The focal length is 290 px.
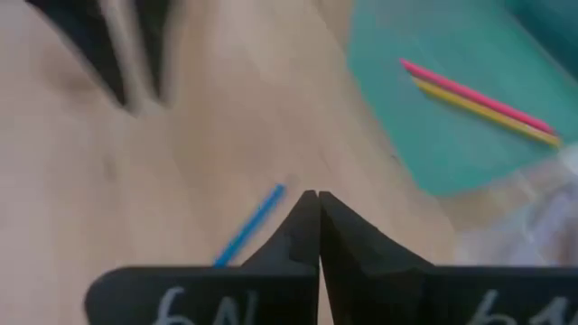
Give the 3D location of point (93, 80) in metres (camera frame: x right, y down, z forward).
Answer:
(-0.172, -0.072, 0.258)

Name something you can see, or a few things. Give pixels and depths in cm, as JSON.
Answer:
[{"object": "pink stick", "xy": [474, 94], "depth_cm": 29.3}, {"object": "yellow stick", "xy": [481, 110], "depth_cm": 28.9}]

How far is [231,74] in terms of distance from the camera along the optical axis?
0.915 feet

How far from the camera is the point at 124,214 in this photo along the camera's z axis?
0.701 ft

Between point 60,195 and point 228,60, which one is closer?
point 60,195

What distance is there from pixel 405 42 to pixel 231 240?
0.275m

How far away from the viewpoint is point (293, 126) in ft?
0.862

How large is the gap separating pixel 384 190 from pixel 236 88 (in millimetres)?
160

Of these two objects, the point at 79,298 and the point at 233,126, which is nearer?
the point at 79,298

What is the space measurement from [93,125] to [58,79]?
0.196ft

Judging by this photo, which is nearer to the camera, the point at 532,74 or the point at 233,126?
the point at 233,126

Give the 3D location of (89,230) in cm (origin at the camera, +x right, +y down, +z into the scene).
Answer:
(-14.0, 4.8, 20.6)

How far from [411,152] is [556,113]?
0.180 m

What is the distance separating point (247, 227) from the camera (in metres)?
0.221

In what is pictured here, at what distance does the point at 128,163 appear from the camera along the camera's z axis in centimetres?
23.0

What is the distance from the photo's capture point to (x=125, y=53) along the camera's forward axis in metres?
0.271

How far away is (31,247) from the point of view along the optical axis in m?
0.197

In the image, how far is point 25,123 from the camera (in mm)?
234
